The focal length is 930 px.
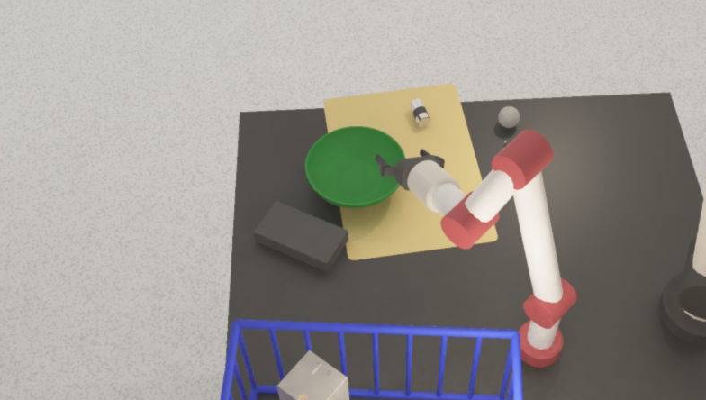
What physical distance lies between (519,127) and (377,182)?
29.7 cm

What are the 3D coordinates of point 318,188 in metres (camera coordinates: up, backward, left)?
(0.020, -1.656, 0.062)

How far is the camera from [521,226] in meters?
1.257

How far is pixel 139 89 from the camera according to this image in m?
2.757

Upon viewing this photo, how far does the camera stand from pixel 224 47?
285.1cm

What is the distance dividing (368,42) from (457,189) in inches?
64.21

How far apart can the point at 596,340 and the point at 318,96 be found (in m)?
1.422

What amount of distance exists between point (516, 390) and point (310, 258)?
1.599 feet

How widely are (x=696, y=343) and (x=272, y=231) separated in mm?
715

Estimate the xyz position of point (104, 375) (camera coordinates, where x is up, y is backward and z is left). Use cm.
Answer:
(-41.4, -220.6, 58.7)

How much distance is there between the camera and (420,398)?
142.7cm

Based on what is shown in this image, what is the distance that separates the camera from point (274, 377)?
1469 millimetres

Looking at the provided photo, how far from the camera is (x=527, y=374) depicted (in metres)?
1.456

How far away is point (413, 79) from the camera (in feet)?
8.996

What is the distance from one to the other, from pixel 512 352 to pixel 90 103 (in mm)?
1852

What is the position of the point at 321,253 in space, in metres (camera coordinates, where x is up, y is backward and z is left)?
(-0.090, -1.568, 0.054)

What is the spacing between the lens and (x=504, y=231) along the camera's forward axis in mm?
1618

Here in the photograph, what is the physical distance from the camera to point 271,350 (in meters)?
1.496
